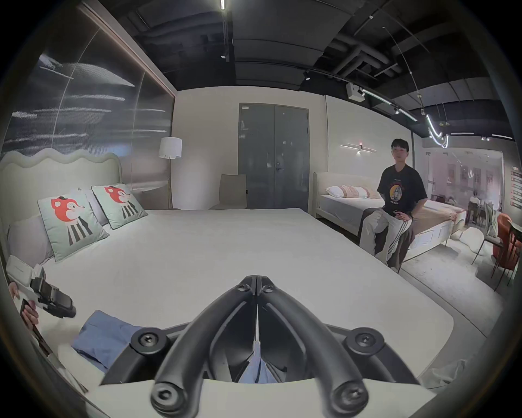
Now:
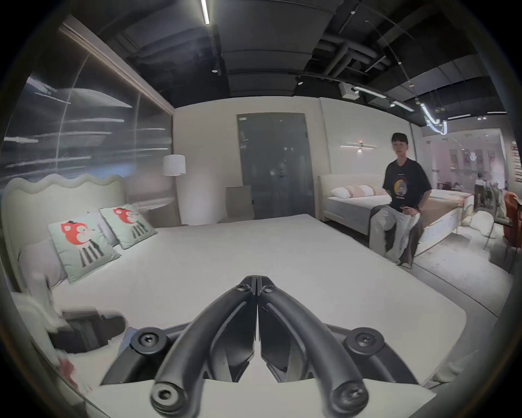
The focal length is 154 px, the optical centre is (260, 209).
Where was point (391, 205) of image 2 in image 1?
[384, 208]
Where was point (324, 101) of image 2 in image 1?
[329, 99]
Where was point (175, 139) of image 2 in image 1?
[174, 122]
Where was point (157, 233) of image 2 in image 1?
[148, 215]
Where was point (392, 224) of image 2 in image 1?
[383, 227]
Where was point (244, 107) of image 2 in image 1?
[248, 96]
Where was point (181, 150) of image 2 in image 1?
[179, 133]
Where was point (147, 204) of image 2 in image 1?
[140, 186]
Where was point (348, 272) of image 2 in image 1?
[340, 269]
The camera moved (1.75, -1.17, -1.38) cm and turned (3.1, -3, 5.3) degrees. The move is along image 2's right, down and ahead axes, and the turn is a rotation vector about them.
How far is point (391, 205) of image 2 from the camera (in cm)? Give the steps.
In image 1: (384, 208)
Lens distortion: too large to triangulate
Depth ≈ 121.6 cm
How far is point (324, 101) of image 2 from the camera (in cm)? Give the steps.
In image 1: (329, 99)
Lens distortion: too large to triangulate
Depth ≈ 276.9 cm
